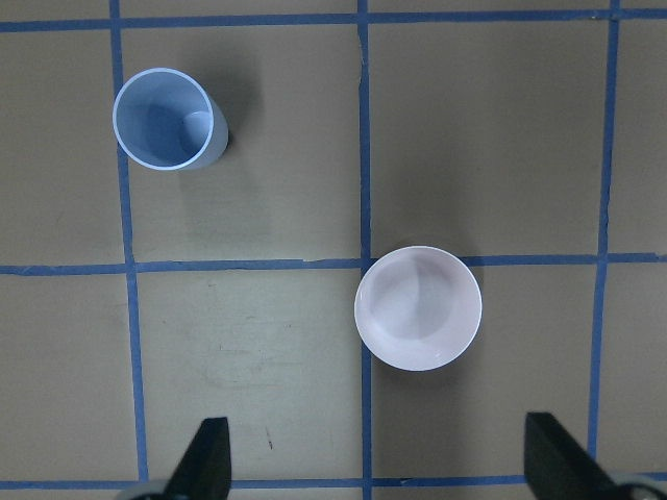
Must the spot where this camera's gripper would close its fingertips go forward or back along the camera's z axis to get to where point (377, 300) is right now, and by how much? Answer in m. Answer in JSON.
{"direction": "forward", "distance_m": 0.337}

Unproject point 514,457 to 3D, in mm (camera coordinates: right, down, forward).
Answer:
(189, 224, 517)

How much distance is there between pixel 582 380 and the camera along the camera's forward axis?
50.6 cm

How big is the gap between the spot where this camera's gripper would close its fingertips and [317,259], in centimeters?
33.9

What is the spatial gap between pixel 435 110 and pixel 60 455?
53.7 cm

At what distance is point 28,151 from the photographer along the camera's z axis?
0.48m

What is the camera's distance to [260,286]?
49.8 cm

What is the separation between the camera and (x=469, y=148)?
0.48 m

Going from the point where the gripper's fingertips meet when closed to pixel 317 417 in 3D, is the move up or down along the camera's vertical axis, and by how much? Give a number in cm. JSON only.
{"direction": "down", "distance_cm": 12.1}

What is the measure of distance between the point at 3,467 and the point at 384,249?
475mm

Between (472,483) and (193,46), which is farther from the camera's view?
(472,483)

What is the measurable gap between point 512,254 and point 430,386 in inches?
6.38

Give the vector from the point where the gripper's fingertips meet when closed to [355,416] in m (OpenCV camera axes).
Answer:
(0.007, 0.119, 0.352)

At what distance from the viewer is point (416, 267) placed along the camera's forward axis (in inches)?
19.39

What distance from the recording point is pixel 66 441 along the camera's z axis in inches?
20.36

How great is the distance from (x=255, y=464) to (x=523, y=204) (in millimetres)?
392

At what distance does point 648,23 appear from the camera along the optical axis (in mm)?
467

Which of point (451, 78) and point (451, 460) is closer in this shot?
point (451, 78)

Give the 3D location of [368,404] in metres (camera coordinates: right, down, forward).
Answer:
(0.032, 0.165, 0.511)

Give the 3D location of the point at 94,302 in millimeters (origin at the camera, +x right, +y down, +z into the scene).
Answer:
(-253, 56, 500)

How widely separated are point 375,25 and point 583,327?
0.37 metres

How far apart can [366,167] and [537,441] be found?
37.5cm

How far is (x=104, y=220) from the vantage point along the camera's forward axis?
49.2 centimetres

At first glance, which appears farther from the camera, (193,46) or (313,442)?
(313,442)

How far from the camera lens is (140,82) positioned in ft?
1.31
